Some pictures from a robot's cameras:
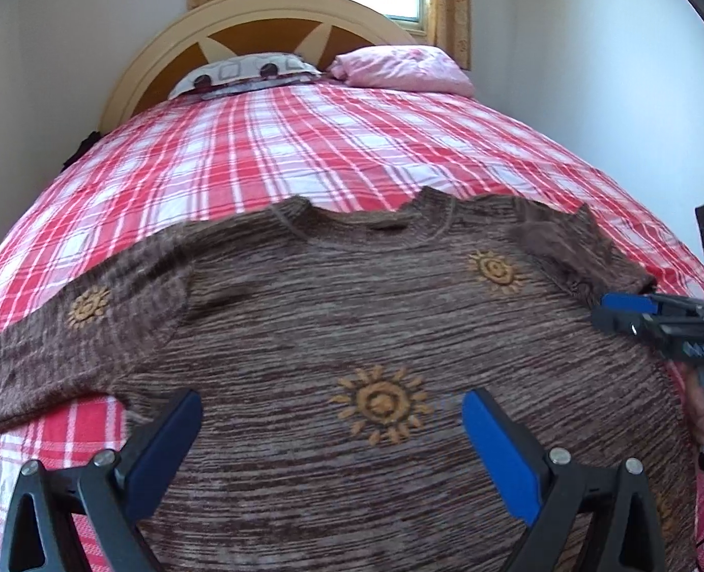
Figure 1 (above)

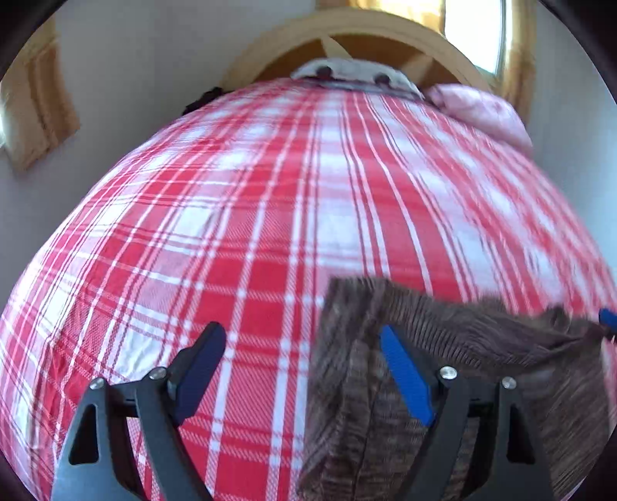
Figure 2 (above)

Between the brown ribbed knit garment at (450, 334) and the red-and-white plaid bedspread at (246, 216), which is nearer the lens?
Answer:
The brown ribbed knit garment.
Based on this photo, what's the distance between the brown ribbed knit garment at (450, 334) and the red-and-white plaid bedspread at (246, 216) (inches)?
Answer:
8.9 in.
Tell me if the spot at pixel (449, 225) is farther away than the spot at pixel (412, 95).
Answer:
No.
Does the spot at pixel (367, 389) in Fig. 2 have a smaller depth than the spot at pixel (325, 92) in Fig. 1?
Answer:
Yes.
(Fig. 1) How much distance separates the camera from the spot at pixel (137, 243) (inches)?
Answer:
10.0 in.
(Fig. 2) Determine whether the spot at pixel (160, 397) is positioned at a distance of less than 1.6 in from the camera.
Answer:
No.
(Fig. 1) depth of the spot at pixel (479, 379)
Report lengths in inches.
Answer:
7.2 in.
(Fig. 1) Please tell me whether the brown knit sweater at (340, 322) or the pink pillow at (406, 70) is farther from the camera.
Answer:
The pink pillow.
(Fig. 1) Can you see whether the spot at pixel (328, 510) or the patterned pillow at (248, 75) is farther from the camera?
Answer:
The patterned pillow at (248, 75).
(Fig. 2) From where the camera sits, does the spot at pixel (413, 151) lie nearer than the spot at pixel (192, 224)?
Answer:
No.
